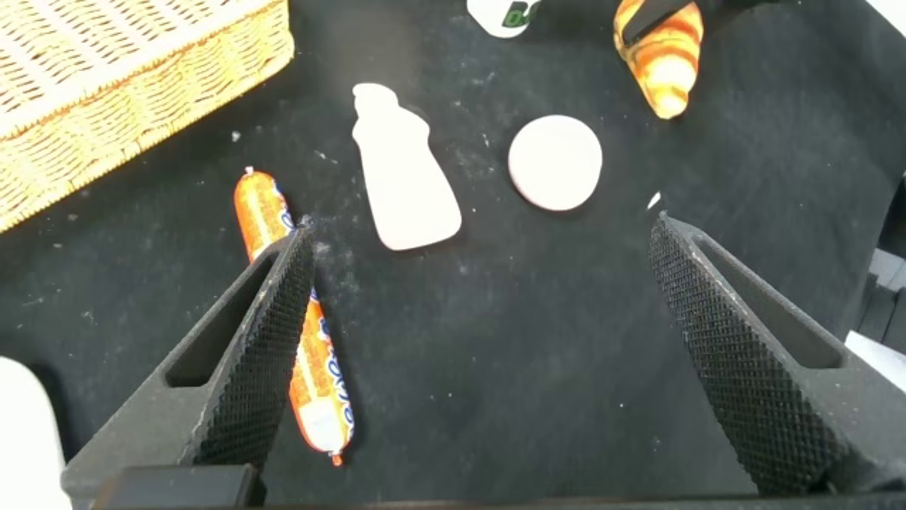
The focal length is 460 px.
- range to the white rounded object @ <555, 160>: 12.7 inches
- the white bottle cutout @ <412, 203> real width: 1.9 inches
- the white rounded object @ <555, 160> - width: 2.6 inches
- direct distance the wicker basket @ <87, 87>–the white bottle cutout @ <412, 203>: 6.9 inches
